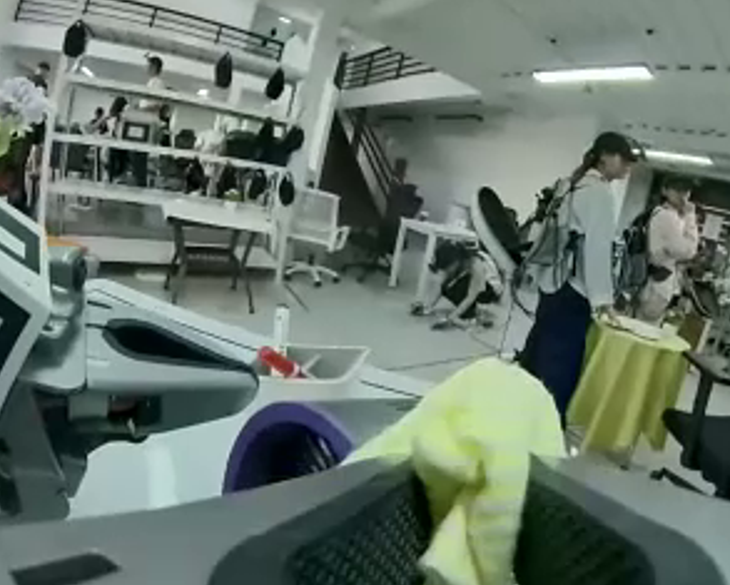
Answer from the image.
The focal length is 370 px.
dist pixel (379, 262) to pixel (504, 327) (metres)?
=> 1.75
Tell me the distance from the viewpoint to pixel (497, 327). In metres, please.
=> 3.39
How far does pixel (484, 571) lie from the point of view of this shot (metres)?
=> 0.09
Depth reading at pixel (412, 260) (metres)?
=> 4.38
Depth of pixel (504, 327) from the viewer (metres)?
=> 3.35
